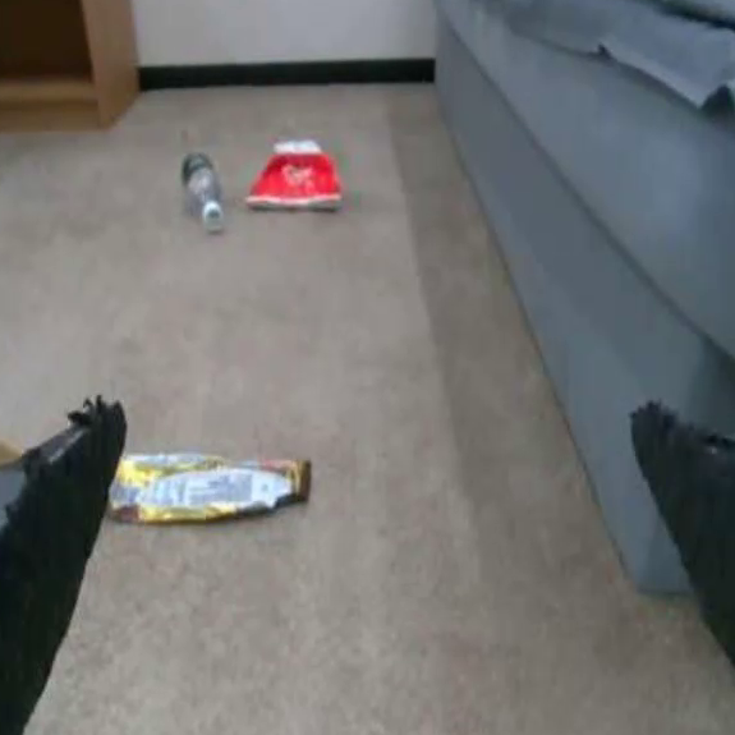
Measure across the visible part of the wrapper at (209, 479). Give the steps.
Physical size ≈ 5.8 cm
Edges: (209, 455), (209, 522)
Size in the image = 522 − 455 = 67 px
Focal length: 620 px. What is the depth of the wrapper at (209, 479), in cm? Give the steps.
Distance = focal length × physical size / size in the image = 620 × 5.8 / 67 = 53.7 cm
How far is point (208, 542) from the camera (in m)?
0.535
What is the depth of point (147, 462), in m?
0.597
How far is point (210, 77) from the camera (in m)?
1.689
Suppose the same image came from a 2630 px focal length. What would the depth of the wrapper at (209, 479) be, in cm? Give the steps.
Distance = focal length × physical size / size in the image = 2630 × 5.8 / 67 = 227.7 cm
